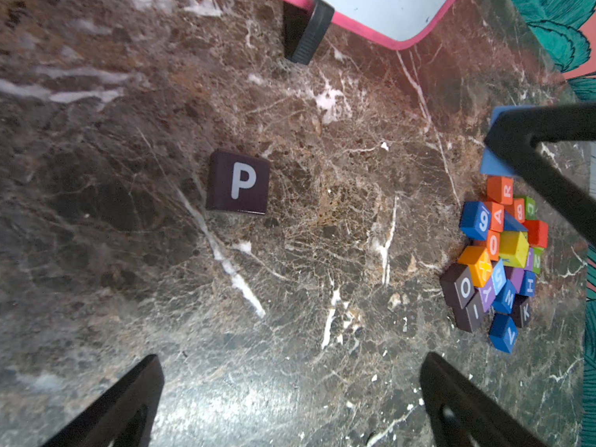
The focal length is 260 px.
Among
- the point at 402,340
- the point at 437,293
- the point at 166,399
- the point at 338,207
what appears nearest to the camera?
the point at 166,399

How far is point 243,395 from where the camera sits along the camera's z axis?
0.154 metres

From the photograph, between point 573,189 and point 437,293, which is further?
point 437,293

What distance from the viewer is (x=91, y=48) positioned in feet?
0.369

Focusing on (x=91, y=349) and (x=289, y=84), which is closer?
(x=91, y=349)

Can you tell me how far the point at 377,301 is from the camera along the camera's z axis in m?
0.217

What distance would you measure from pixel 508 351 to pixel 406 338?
18.1 centimetres

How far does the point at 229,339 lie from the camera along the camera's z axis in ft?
0.489

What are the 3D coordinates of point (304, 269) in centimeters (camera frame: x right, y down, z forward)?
(0.4, 2.9, 17.7)

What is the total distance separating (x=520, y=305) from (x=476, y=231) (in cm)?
14.5

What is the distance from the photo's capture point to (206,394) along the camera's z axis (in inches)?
5.61

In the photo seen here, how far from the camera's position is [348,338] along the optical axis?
20.0 centimetres

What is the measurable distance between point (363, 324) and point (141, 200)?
173mm

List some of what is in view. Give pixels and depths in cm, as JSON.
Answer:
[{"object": "block", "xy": [497, 218], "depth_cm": 30.3}]

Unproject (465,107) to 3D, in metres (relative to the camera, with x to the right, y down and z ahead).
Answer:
(0.183, -0.120, 0.292)

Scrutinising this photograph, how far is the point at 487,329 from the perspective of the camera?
12.80 inches

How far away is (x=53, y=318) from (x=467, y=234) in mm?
338

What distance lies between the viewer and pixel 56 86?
0.106 metres
